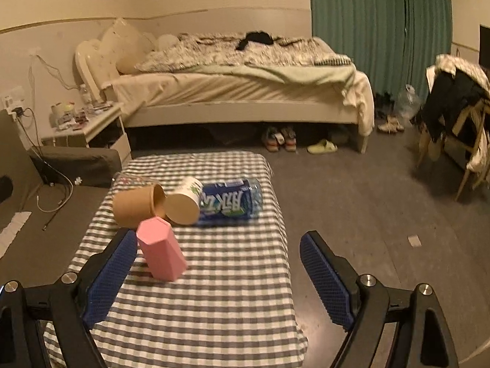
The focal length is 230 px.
**Question:** Distance of the blue bottle from the lens? A rough figure will do. Tell me briefly.
**Answer:** The blue bottle sits about 0.41m away.

**Question:** In this image, is the blue bottle narrower than 0.2m? True or false?
**Answer:** True

**Question:** Pick the nearer of the pink cup at (162, 250) and the white cup at (184, 205). Tell me briefly.
**Answer:** I'd say the pink cup.

**Question:** Checking: how far is the pink cup at (162, 250) from the brown tub at (138, 205)? A rough figure will do. Tell me briefly.
**Answer:** It comes to 0.12m.

**Question:** Taking depth into account, what's the distance between the white cup at (184, 205) and the blue bottle at (231, 203)? A rough figure will do. Tell me briefly.
**Answer:** Around 0.09m, point to point.

**Question:** What distance separates the brown tub from the camera? A rough figure will do. Tell me briefly.
**Answer:** About 0.39m from the camera.

